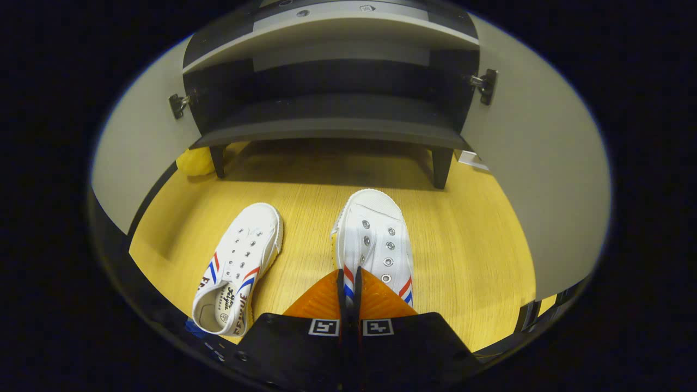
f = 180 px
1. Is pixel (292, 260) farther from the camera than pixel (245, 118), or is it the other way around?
Pixel (245, 118).
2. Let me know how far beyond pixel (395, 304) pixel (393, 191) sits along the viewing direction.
19.8cm.
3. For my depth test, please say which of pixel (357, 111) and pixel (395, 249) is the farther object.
Pixel (357, 111).
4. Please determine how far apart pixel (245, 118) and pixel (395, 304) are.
38.5cm.
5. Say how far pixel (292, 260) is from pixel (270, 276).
3.8cm.
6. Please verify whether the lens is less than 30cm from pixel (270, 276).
Yes.
